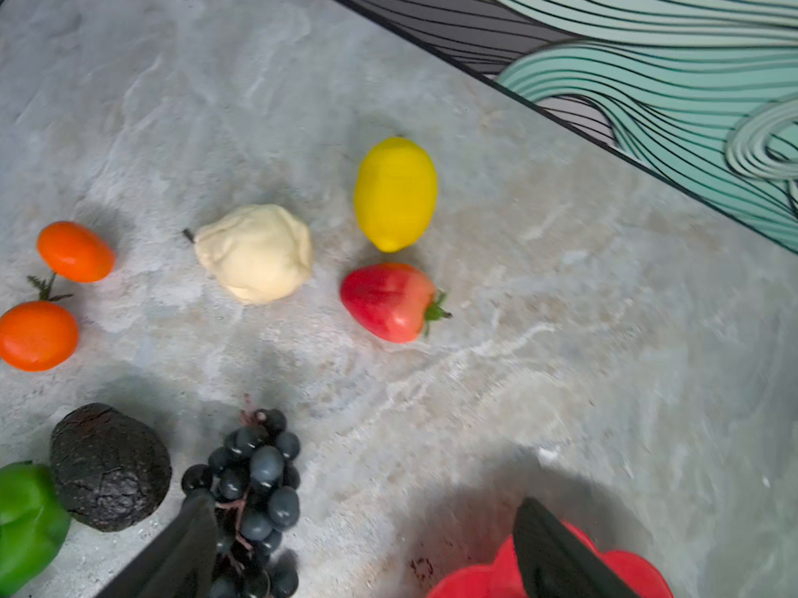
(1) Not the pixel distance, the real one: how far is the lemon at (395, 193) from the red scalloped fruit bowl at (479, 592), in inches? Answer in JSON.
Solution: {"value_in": 10.6}
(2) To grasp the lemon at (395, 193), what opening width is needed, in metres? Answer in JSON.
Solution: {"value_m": 0.063}
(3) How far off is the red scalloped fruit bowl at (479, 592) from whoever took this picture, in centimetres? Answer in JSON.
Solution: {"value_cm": 24.8}
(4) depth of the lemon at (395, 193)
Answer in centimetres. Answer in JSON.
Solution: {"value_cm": 27.7}
